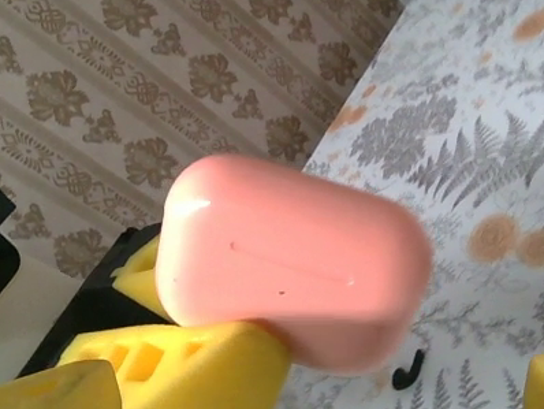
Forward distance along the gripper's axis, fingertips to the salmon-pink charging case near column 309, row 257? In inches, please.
0.8 in from the fingertips.
